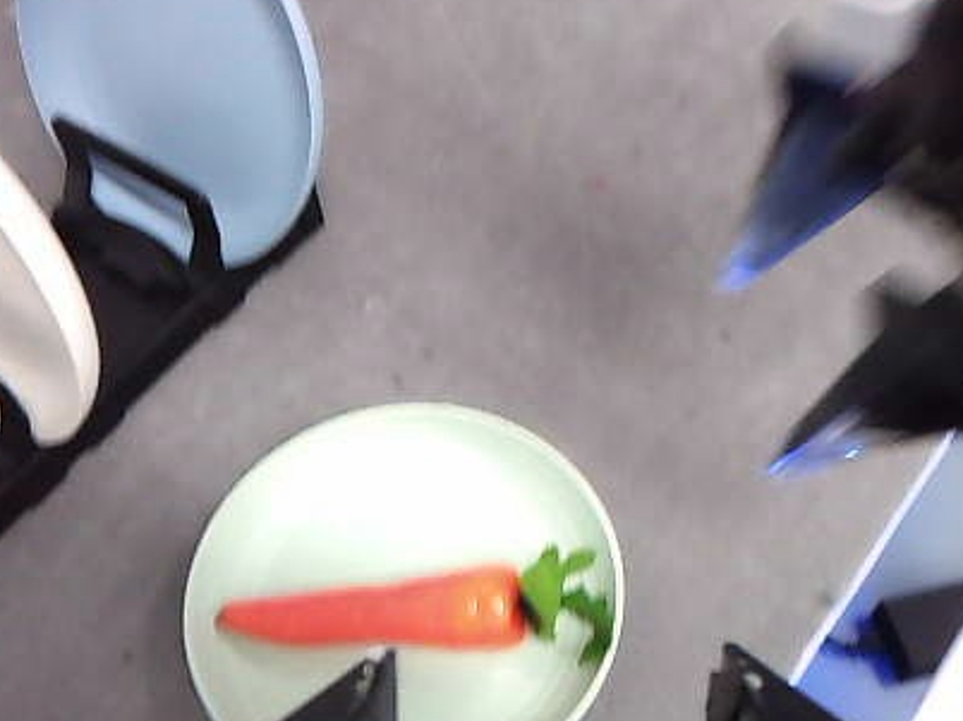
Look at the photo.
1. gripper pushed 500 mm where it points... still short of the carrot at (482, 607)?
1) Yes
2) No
2
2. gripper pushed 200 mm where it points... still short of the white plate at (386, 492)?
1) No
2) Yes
2
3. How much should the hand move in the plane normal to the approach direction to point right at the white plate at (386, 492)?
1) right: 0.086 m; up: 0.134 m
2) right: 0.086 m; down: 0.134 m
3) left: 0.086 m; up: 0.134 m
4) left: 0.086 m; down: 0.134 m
4
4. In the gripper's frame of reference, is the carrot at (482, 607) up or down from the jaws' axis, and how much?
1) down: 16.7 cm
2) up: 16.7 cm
1
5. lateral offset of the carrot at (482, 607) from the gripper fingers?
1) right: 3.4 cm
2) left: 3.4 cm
2
